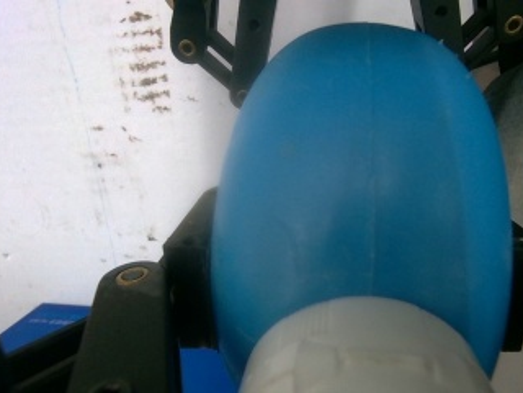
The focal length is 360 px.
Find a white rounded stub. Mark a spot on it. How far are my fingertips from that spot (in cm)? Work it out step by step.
Where the fingertips would meet: pixel (334, 217), depth ~ 11.2 cm
White rounded stub: pixel (357, 344), depth ~ 5.0 cm
Ahead = object depth - fingertip depth = 5.0 - 11.2 = -6.2 cm
Right of the fingertips ~ -0.3 cm
Down from the fingertips ~ 1.5 cm
Total distance = sqrt(ahead**2 + right**2 + down**2) = sqrt((-6.2)**2 + (-0.3)**2 + 1.5**2) = 6.4 cm
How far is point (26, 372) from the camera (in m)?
0.064
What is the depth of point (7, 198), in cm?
31.8
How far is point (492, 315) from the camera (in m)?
0.067
